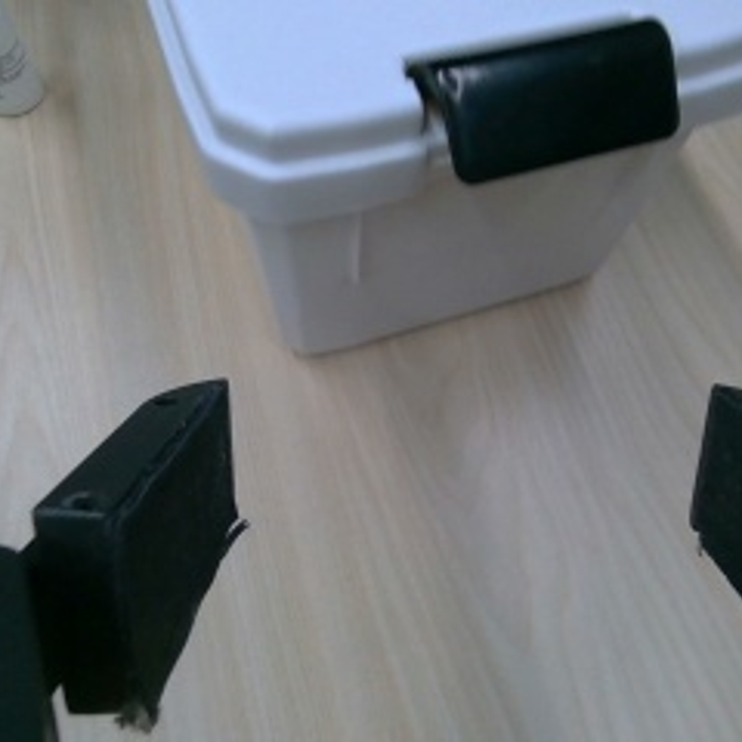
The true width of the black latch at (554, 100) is 0.029 meters.
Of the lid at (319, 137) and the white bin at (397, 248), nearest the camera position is the lid.
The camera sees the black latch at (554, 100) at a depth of 0.166 meters.
